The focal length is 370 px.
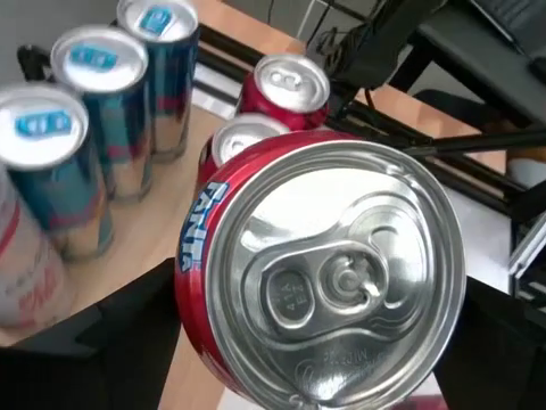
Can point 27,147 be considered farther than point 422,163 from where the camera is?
No

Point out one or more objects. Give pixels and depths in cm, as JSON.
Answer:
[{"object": "red Fanta can", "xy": [332, 262], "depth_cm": 7.2}]

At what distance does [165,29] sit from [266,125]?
0.088 m

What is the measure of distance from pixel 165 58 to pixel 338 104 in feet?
1.314

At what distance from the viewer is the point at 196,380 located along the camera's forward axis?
258mm

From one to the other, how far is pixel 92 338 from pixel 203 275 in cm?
2.1

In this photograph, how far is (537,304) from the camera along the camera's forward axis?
30.26 inches

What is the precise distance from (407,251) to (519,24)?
0.967 m

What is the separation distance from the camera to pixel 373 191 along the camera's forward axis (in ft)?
0.243

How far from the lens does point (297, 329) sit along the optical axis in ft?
0.228

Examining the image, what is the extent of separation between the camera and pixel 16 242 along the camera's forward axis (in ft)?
0.494

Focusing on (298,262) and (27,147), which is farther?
(27,147)

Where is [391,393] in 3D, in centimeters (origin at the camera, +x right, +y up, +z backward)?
(2.3, -3.6, -7.2)

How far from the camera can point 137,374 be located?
0.072m

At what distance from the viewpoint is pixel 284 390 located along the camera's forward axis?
0.070 metres

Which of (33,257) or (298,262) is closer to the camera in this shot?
(298,262)

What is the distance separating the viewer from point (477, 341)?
74 mm

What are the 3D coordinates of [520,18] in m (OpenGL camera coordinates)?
(0.532, 0.401, -0.816)
